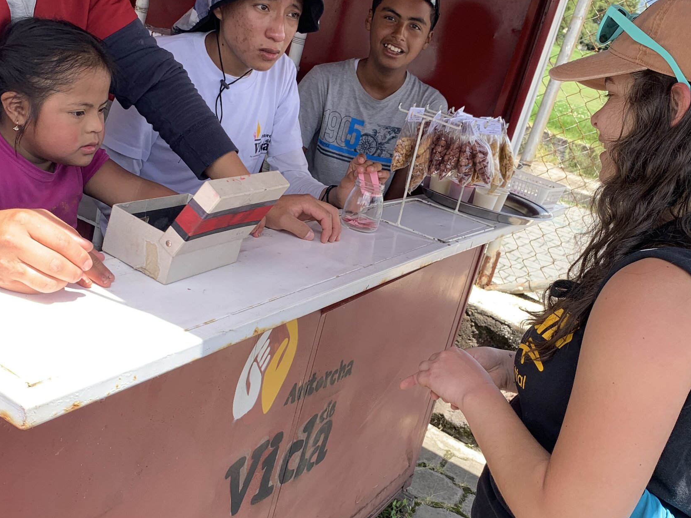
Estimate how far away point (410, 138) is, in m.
2.47
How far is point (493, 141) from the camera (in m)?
2.50
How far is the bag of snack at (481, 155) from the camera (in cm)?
246.1
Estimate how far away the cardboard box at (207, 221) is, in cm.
140.7
